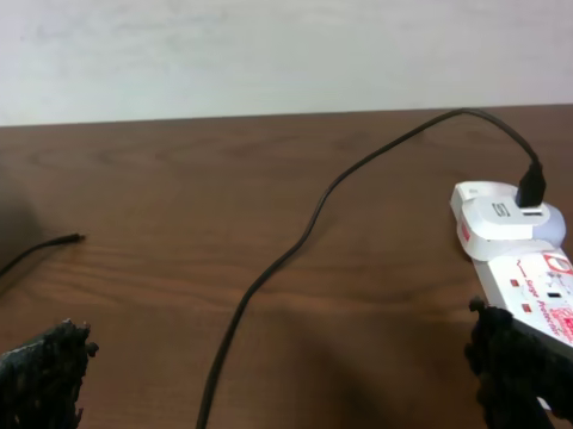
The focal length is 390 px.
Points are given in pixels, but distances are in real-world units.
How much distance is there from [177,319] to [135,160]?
0.915 feet

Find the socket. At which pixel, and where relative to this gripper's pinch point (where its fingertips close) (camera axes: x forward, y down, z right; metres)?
[540,280], offset (0.193, 0.013, 0.188)

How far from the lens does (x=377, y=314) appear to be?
1.005 ft

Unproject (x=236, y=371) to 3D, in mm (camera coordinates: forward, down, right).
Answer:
(280, 114, -36)

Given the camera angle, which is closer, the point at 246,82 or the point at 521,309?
the point at 521,309

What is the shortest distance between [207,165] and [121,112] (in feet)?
0.716

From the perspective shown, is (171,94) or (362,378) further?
(171,94)

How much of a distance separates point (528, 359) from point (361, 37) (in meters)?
0.501

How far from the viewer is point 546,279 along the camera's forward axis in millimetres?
288

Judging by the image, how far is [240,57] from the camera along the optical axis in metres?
0.532

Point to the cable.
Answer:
(283,255)

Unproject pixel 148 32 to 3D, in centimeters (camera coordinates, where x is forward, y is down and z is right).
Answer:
(51.7, -24.9, -18.9)

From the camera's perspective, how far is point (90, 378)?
28.3 cm

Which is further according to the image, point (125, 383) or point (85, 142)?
point (85, 142)

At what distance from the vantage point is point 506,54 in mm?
507

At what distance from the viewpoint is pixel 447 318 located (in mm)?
298

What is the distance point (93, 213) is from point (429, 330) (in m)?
0.368

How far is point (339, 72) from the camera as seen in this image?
53.7 cm

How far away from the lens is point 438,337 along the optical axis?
0.942ft

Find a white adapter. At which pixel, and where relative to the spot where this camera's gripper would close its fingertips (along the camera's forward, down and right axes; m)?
(500, 215), offset (0.202, -0.034, 0.165)
